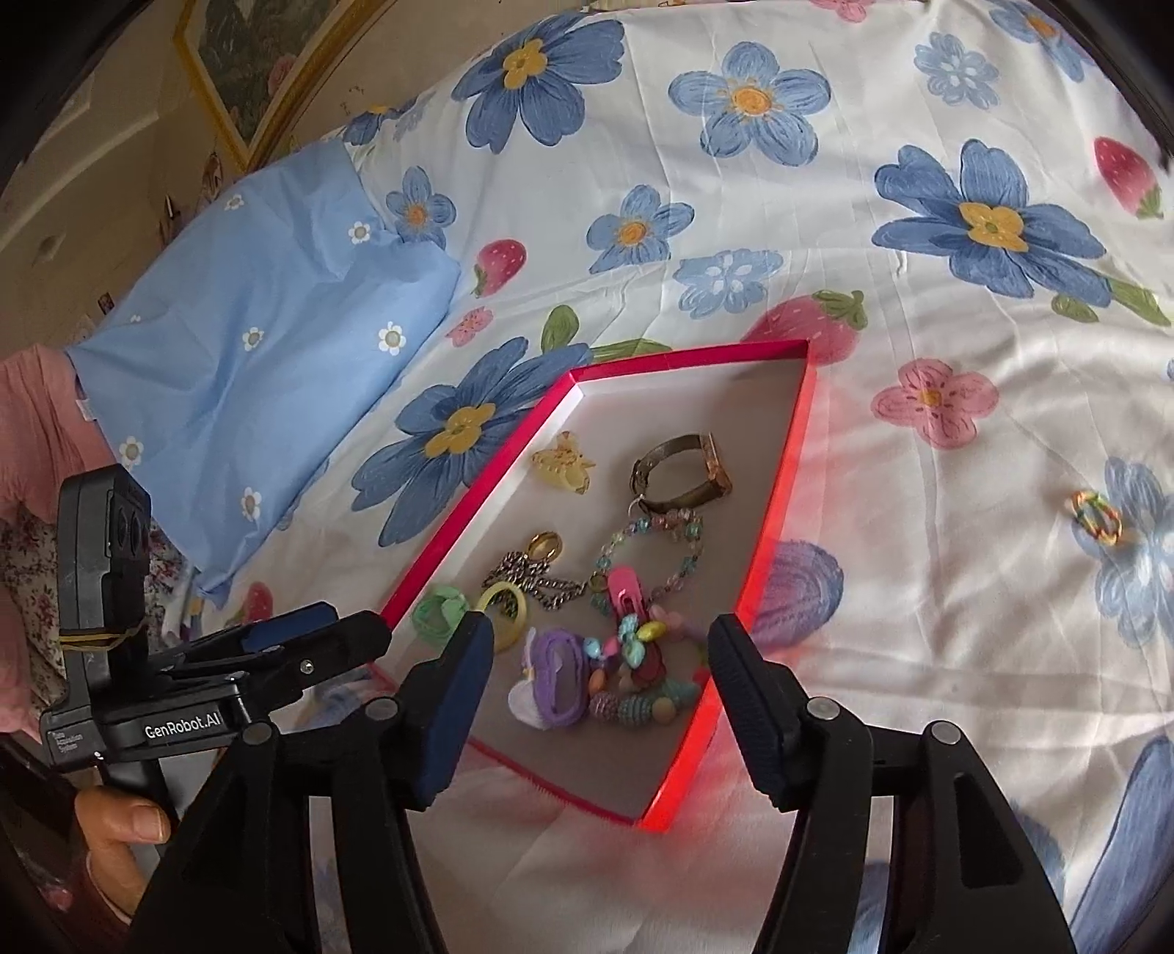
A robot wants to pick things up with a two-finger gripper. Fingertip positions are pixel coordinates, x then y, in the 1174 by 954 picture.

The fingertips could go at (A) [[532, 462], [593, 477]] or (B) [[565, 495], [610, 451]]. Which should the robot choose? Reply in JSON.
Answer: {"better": "A", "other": "slips"}

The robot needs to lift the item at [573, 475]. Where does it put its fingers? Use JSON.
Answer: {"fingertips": [[528, 486], [597, 445]]}

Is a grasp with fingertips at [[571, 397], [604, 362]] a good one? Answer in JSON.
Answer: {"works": false, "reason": "finger_hits_object"}

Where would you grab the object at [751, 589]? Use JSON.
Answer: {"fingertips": [[773, 437], [831, 443]]}

